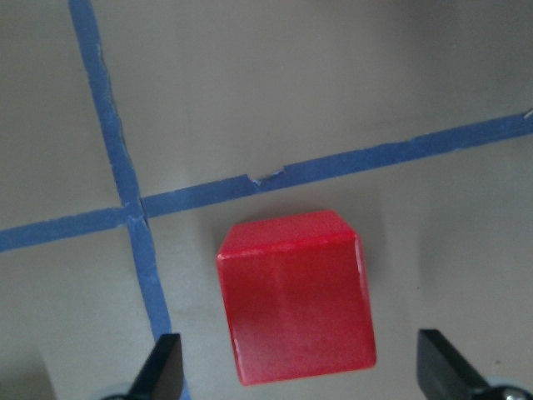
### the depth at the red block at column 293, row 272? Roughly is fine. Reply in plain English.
The range from the camera to the red block at column 293, row 272 is 13 cm.

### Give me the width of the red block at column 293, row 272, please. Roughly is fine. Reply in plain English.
The width across the red block at column 293, row 272 works out to 5 cm.

